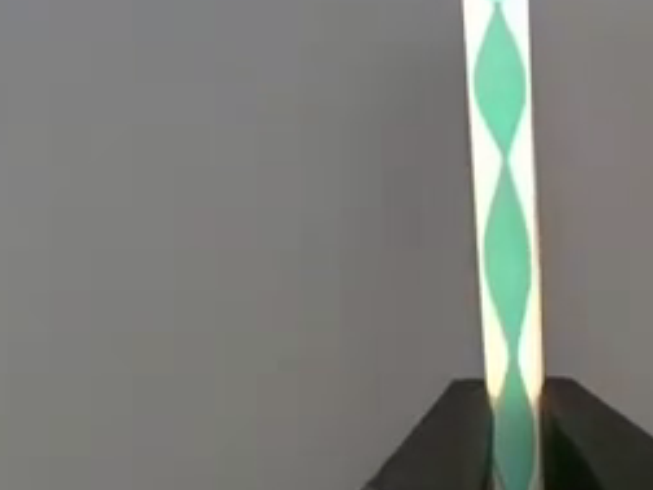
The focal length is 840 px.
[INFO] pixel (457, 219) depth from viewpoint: 12.9 centimeters
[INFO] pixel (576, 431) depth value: 8.5 centimeters
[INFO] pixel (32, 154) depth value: 14.7 centimeters
